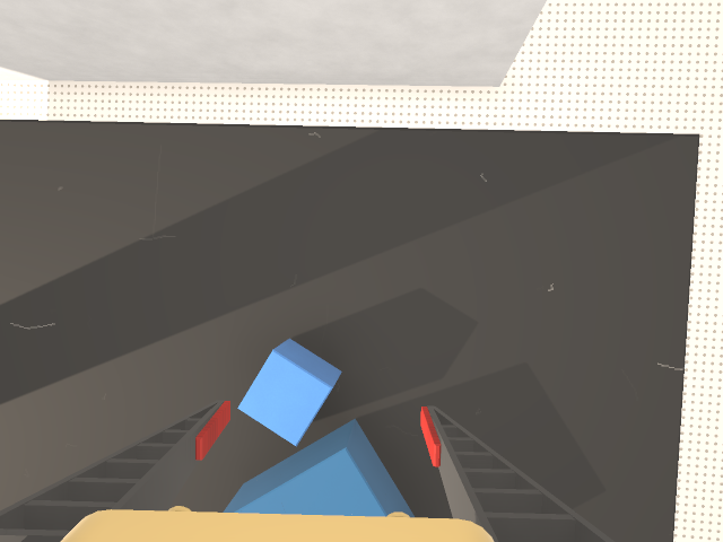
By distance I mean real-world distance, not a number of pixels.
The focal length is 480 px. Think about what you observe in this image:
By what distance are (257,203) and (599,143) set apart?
0.203 m

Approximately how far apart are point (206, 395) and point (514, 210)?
0.219 meters

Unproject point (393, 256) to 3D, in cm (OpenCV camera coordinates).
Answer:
(1.9, -0.8, 28.4)

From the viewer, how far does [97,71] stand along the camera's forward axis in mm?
972

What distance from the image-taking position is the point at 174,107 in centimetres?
101.4

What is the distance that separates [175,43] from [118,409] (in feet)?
2.386

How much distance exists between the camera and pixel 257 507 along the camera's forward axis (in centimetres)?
24.8

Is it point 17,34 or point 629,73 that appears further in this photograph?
point 629,73

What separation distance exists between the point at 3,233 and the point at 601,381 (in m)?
0.381

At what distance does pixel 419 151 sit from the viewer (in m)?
0.282

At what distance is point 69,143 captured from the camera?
0.988 ft

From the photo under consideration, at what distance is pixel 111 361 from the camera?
11.89 inches

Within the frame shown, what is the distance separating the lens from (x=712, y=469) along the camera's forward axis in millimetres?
933

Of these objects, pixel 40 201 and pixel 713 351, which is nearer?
pixel 40 201

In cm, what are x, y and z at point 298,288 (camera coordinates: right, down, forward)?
(-3.8, 1.1, 29.0)

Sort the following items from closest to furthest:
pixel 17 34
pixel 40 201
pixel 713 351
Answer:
1. pixel 40 201
2. pixel 17 34
3. pixel 713 351

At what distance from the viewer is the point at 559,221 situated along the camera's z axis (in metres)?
0.275
